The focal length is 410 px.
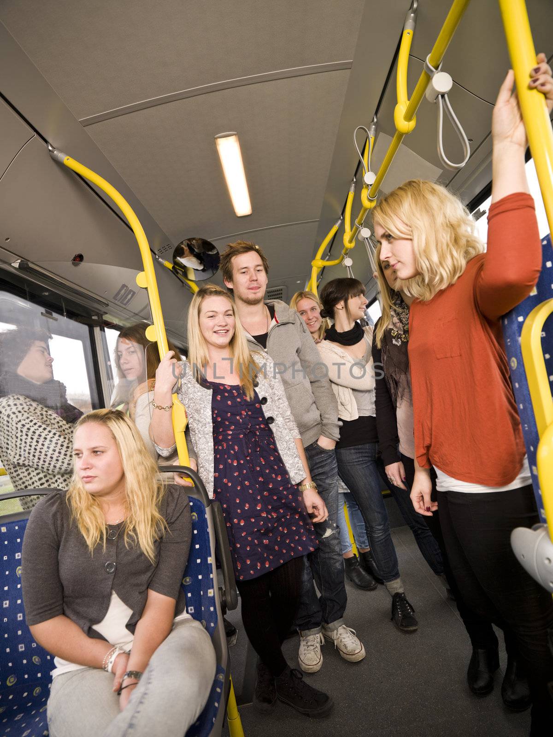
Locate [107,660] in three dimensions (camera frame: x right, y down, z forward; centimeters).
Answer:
(-53, 92, 130)

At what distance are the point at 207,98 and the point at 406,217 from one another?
170 centimetres

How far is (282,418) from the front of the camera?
6.70 feet

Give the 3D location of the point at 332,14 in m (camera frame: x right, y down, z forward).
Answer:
(0.26, -1.68, 1.95)

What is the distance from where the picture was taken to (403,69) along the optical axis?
6.31ft

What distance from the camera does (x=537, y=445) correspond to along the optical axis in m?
0.94

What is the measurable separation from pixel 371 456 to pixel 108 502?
168 centimetres

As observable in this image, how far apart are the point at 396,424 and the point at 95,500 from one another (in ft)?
5.03

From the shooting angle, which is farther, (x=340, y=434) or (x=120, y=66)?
(x=340, y=434)

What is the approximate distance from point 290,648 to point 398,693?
2.74ft

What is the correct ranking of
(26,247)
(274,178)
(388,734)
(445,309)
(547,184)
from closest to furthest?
(547,184) < (445,309) < (388,734) < (26,247) < (274,178)

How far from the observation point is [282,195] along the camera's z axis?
357 cm

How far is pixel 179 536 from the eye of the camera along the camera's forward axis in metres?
1.53

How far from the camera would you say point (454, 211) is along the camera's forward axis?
130 centimetres

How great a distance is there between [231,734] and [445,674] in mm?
1081

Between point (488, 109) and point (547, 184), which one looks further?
point (488, 109)

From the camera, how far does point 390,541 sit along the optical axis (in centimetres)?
265

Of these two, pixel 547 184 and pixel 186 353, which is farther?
pixel 186 353

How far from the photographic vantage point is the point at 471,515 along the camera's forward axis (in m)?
1.27

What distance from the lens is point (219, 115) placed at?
250 centimetres

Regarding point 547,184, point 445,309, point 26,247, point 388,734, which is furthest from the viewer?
point 26,247

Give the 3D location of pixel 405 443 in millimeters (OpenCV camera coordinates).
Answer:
(640, 371, 2043)

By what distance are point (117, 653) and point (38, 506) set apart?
21.7 inches
